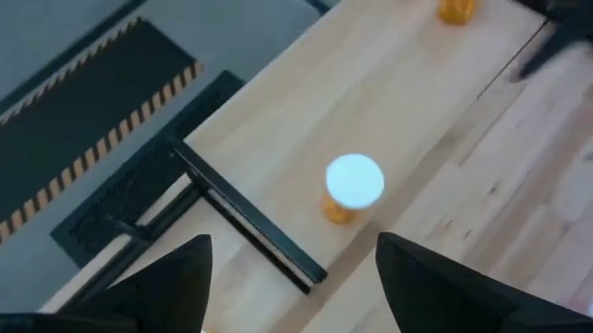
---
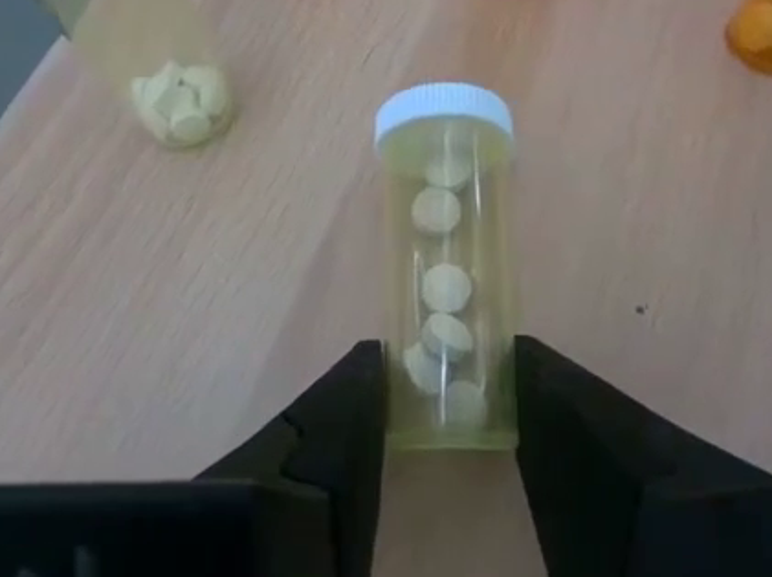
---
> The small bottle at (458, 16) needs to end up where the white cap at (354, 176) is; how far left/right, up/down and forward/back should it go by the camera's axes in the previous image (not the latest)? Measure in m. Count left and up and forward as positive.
+0.15, -0.19, -0.12
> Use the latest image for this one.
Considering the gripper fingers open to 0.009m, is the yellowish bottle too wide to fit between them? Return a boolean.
True
